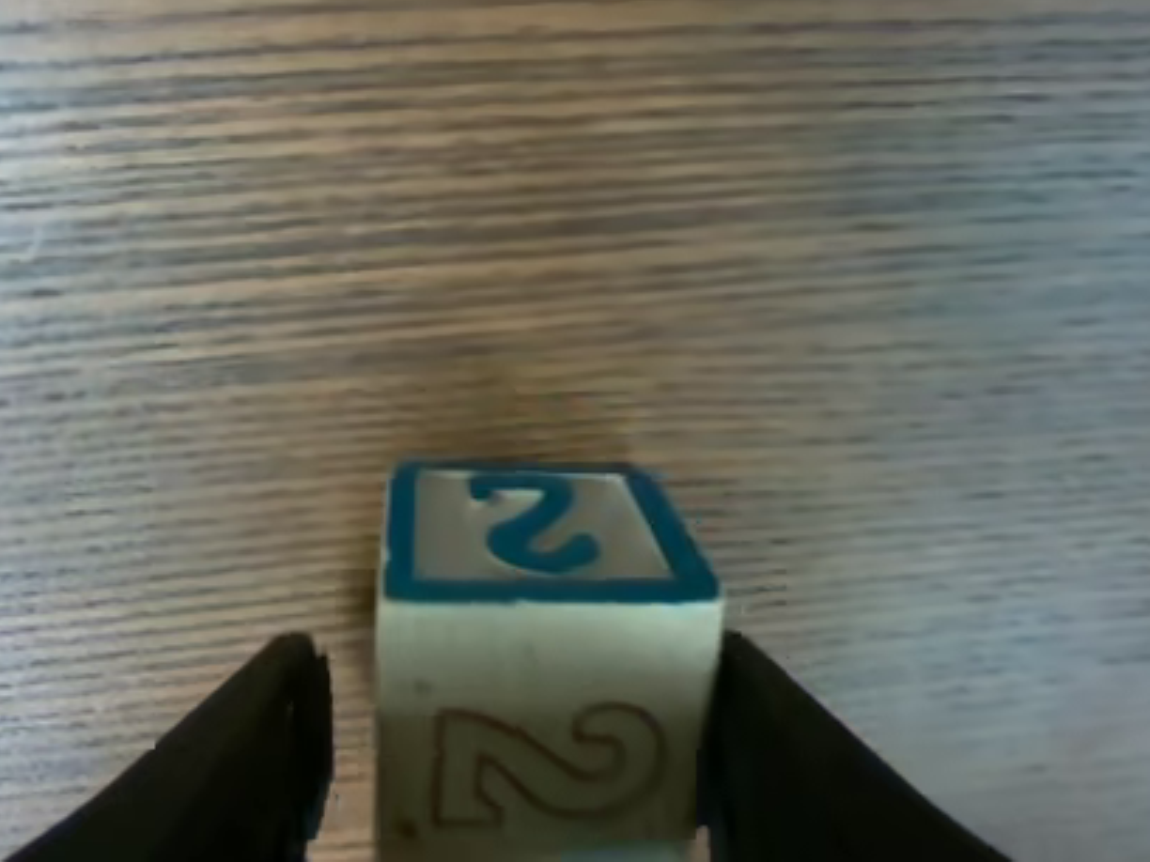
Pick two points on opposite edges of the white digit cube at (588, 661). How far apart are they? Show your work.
Real span ≈ 2.9 cm
Edge pixels: (379, 661), (717, 661)
Apparent span = 717 − 379 = 338 px
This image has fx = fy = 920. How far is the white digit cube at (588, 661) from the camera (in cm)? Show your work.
Depth = focal length × real span / apparent span = 920 × 2.9 / 338 = 7.9 cm
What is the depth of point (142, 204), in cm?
9.3
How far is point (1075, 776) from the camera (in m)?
0.13
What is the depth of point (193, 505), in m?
0.10
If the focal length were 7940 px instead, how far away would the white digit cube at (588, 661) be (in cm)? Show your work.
Depth = focal length × real span / apparent span = 7940 × 2.9 / 338 = 68.1 cm
